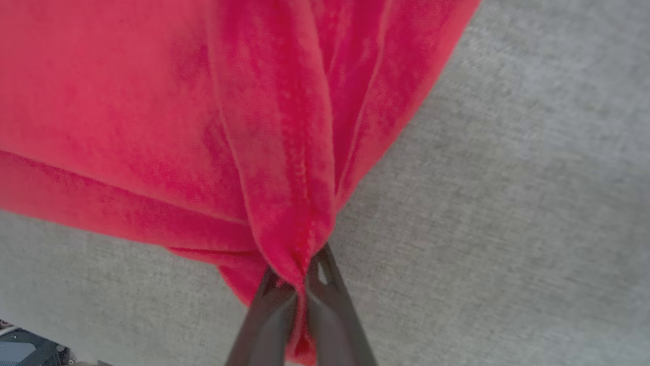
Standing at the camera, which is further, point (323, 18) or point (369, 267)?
point (369, 267)

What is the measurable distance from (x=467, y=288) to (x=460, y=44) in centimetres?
7.4

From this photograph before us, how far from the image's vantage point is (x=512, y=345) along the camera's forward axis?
0.113 meters

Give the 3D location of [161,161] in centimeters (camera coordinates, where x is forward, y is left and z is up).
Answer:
(9.1, 4.9, 0.6)

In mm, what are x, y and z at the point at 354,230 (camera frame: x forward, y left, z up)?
(104, -9, -15)

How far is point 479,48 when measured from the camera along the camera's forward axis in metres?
0.085

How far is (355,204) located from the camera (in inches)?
3.96

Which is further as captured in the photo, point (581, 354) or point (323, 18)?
point (581, 354)

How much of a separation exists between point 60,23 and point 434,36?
0.099 m

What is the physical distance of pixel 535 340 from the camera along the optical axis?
4.40 inches

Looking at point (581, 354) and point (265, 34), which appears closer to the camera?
point (265, 34)

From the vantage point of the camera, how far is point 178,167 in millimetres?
91

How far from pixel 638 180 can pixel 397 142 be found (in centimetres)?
6.7

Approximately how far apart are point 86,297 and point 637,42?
20.6 centimetres

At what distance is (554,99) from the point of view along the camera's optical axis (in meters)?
0.087

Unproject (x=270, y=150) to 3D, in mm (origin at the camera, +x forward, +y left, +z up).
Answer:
(84, 15, 8)

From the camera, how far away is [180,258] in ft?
0.378

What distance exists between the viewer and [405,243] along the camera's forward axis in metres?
0.104

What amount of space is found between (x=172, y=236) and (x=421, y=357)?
0.099 meters

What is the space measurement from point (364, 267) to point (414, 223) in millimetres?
23

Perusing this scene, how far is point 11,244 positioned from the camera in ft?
0.404
